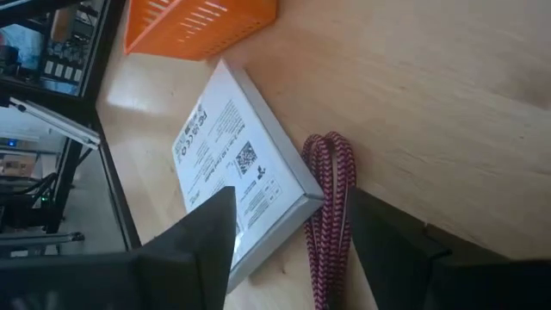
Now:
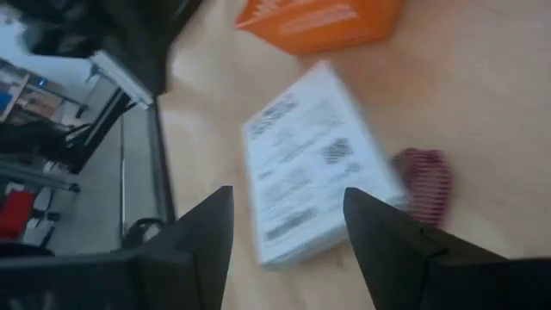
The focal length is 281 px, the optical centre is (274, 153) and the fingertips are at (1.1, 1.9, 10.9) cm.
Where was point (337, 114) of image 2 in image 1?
[240, 117]
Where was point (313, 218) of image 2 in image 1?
[240, 233]
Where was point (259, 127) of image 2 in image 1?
[182, 148]
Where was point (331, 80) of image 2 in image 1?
[231, 80]
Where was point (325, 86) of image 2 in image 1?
[227, 88]
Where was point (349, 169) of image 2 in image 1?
[259, 175]
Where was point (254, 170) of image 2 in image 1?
[186, 194]
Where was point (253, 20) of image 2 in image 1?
[136, 41]
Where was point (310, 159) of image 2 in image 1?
[226, 172]
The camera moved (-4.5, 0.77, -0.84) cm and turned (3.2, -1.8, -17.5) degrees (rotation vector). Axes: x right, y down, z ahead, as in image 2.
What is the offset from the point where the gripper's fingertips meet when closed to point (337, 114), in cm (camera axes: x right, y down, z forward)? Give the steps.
In image 1: (240, 117)
Lens distortion: small
Without the rotation = (240, 117) rotated by (-3.2, 1.8, 17.5) degrees = (259, 126)
Disparity in x = 259 - 337 = -78 px
Pixels from centre = 259 - 274 = -15 px
Depth = (focal length * move right - pixels from centre * move ahead) / disparity = (281 * (-4.5) - (-15) * (-0.84)) / (-78) = (-1264.5 - 12.6) / (-78) = -1277.1 / (-78) = 16.4 cm
Right of the camera = (x - centre x) * depth / focal length = (337 - 274) * 16.4 / 281 = 3.7 cm
Down from the camera = (y - centre y) * depth / focal length = (114 - 153) * 16.4 / 281 = -2.3 cm
From the fingertips = (right, down, depth) - fingertips = (3.7, -2.3, 16.4) - (1.1, 1.9, 10.9) = (2.6, -4.2, 5.5) cm
Between the fingers? no
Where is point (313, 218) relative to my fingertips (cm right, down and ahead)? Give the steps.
In image 1: (240, 233)
Lens distortion: small
Without the rotation = (240, 233) rotated by (-3.2, 1.8, 17.5) degrees = (223, 237)
Disparity in x = 223 - 313 = -90 px
Pixels from centre = 223 - 274 = -51 px
Depth = (focal length * move right - pixels from centre * move ahead) / disparity = (281 * (-4.5) - (-51) * (-0.84)) / (-90) = (-1264.5 - 42.84) / (-90) = -1307.34 / (-90) = 14.5 cm
Right of the camera = (x - centre x) * depth / focal length = (313 - 274) * 14.5 / 281 = 2.0 cm
Down from the camera = (y - centre y) * depth / focal length = (218 - 153) * 14.5 / 281 = 3.4 cm
From the fingertips = (right, down, depth) - fingertips = (2.0, 3.4, 14.5) - (1.1, 1.9, 10.9) = (0.9, 1.5, 3.6) cm
Between the fingers? no
